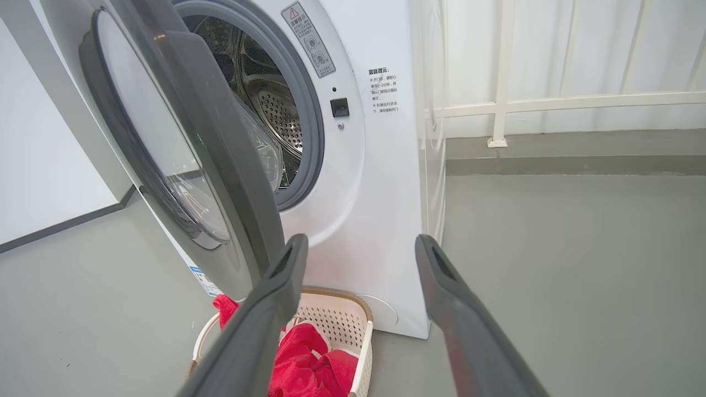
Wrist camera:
Question: Work out how far the white railing seen at <502, 99> is from the grey gasket seen at <309, 110>.
Answer: around 1005 millimeters

Question: I'd like to know the distance between pixel <582, 101> and pixel <341, 366>.
Answer: around 1231 millimeters

Question: What's the camera's distance to the grey gasket seen at <309, 110>?
Answer: around 359 millimeters

Question: Going by depth from the camera, is pixel <582, 101> the nearer one relative to pixel <72, 208>? Answer yes or no.
Answer: yes

Question: what is distance of the white railing seen at <502, 99> to the camera
Answer: around 1055 millimeters

Question: Give me the depth of pixel <79, 207>.
Answer: around 1496 millimeters

